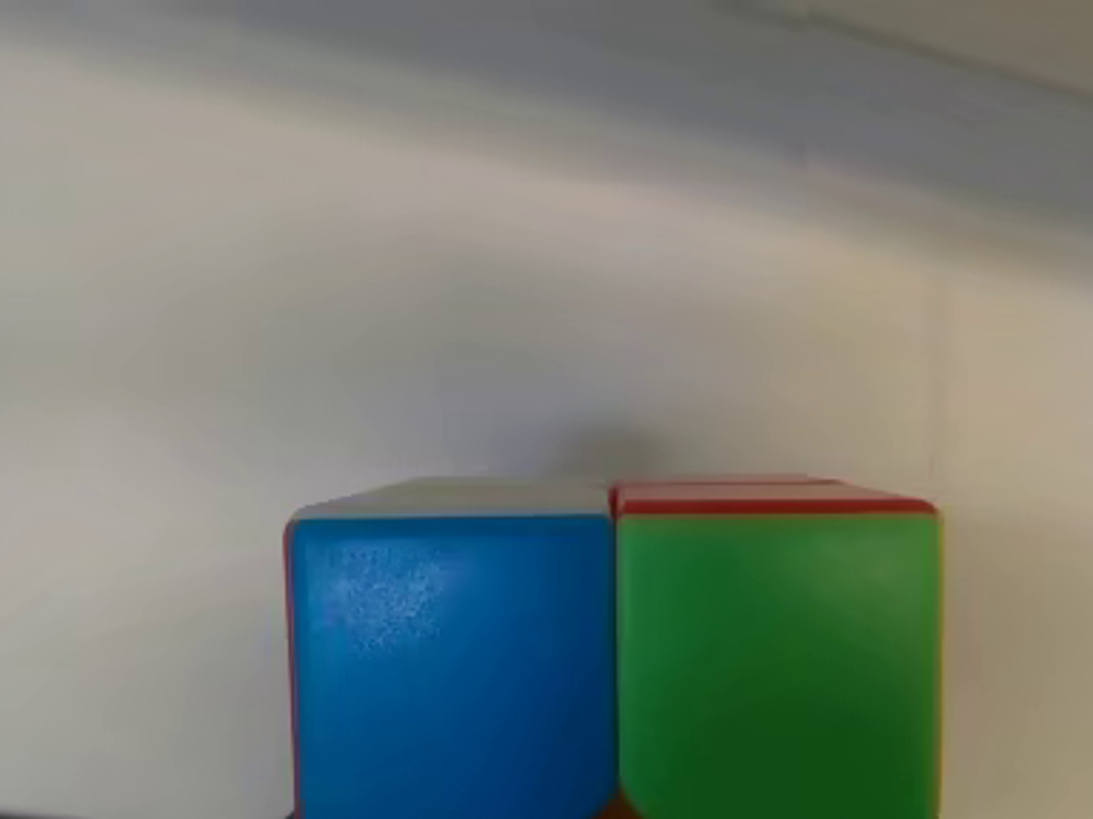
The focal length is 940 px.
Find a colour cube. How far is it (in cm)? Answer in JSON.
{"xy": [614, 669], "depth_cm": 7.4}
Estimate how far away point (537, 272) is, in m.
0.197
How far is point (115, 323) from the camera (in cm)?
17.3
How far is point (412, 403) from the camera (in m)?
0.182
